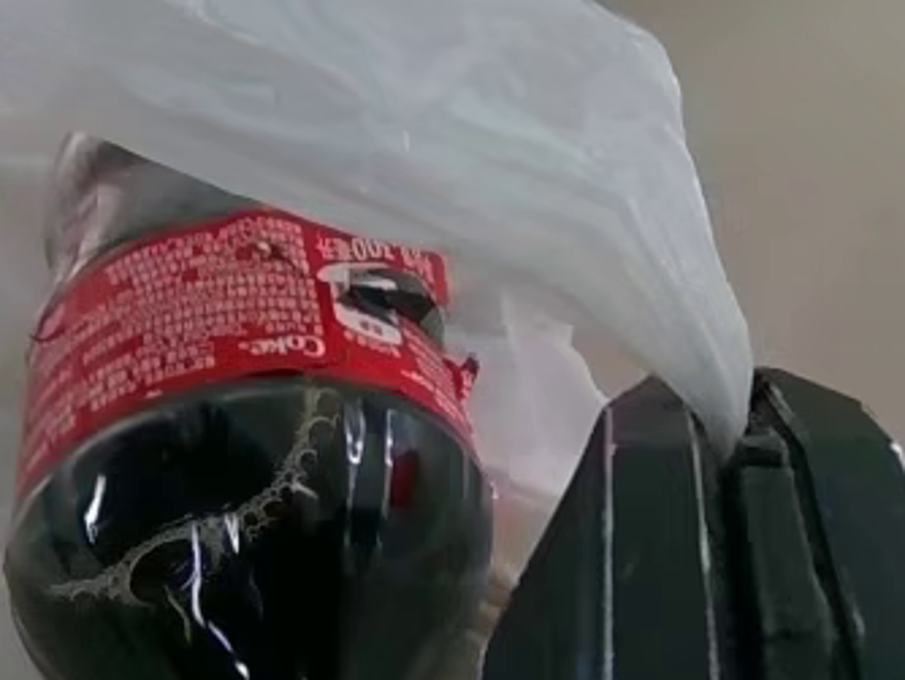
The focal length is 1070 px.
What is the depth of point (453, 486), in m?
0.118
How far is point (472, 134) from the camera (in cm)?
11.1
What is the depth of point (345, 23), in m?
0.118
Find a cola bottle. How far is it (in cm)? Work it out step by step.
Position in the image: (242, 491)
Endpoints: (8, 551), (476, 609)
Size in the image = sqrt((476 - 8)^2 + (609 - 551)^2) = 472 px
Physical size ≈ 5.4 cm
Distance from the camera = focal length * physical size / size in the image = 1070 * 5.4 / 472 = 12.2 cm
